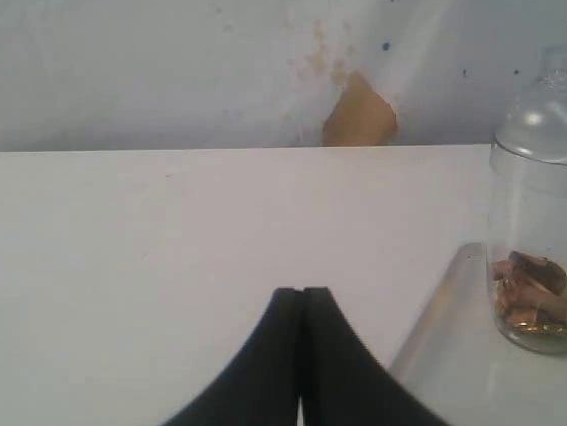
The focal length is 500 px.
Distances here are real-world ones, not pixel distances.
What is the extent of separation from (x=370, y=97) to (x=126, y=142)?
0.404 metres

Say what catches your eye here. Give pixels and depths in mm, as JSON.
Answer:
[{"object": "tray", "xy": [457, 368], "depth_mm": 350}]

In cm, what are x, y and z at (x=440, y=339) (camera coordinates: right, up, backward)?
(11.6, -9.3, -37.3)

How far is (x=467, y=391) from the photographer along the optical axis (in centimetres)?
33.4

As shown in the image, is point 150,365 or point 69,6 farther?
point 69,6

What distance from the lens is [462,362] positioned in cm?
35.4

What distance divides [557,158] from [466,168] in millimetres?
355

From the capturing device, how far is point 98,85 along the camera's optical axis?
2.567ft

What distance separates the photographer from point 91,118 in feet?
2.665

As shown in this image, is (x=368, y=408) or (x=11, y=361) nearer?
(x=368, y=408)

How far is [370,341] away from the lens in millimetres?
378

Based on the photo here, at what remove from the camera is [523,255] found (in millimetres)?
335

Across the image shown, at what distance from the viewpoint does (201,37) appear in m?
0.729

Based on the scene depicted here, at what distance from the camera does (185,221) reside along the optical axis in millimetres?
569

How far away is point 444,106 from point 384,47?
0.130 metres

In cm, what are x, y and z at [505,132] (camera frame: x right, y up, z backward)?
(14.3, 5.2, -31.7)

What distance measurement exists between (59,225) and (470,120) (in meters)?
0.586

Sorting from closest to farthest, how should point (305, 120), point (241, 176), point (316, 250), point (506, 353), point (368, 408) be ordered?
point (368, 408) → point (506, 353) → point (316, 250) → point (241, 176) → point (305, 120)
